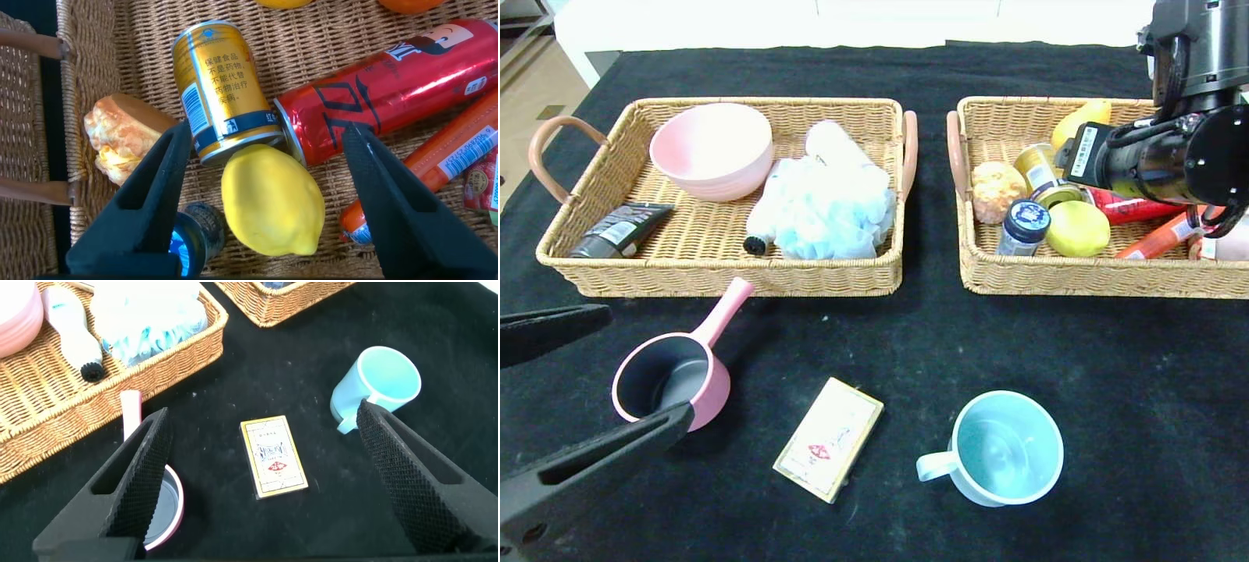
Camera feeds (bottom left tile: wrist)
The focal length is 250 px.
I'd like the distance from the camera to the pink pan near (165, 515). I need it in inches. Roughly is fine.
Estimated at 11 inches.
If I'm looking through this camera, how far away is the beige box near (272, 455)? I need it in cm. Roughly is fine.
Close to 31 centimeters.
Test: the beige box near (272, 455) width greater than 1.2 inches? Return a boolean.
true
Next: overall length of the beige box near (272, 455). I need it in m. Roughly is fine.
That's around 0.10 meters.
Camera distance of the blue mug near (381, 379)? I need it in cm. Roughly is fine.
It's roughly 33 centimeters from the lens.
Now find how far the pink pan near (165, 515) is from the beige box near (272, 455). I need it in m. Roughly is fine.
About 0.14 meters.
